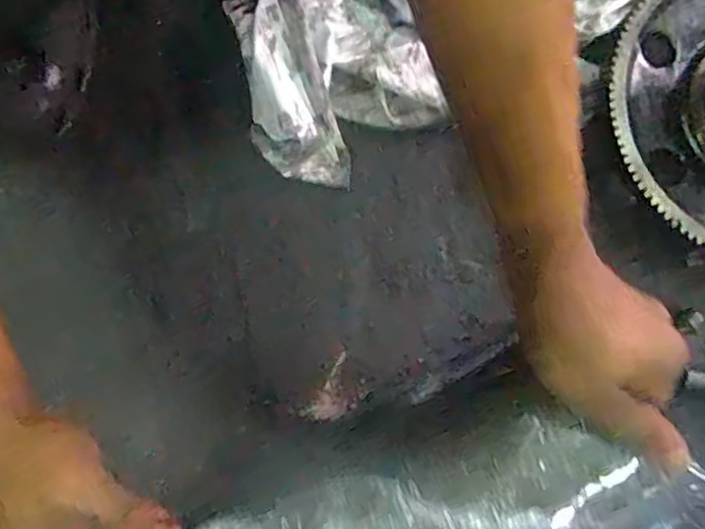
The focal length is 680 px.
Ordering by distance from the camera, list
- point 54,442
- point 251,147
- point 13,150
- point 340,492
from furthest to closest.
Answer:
1. point 251,147
2. point 13,150
3. point 340,492
4. point 54,442

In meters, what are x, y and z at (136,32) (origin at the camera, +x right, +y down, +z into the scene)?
(-0.175, -0.188, 0.540)

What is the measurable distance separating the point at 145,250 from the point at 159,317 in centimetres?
5.6

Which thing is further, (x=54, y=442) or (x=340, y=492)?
(x=340, y=492)

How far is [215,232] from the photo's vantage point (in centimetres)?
56.5

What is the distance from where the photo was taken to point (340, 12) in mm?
561

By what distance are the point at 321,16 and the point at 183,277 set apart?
24.0 centimetres

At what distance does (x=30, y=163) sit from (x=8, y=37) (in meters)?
0.096

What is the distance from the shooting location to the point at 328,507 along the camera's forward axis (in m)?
0.334

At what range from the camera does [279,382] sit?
55.2 centimetres

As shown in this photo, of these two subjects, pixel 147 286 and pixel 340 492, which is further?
pixel 147 286

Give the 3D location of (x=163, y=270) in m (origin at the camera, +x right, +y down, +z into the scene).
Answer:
(-0.152, 0.005, 0.550)

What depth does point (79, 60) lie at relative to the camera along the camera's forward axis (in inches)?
20.91

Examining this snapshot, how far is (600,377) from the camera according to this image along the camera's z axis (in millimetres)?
311

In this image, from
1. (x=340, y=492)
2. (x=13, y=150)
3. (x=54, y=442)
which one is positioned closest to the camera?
(x=54, y=442)

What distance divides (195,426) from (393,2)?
0.376 meters

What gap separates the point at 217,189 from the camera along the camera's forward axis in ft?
1.863

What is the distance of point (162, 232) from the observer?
0.555 meters

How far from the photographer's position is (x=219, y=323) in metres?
0.555

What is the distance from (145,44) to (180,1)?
45 millimetres

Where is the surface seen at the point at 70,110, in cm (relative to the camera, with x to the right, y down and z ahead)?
(-22.2, -12.1, 53.1)

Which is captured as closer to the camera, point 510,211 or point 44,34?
point 510,211

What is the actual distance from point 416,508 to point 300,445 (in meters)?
0.225
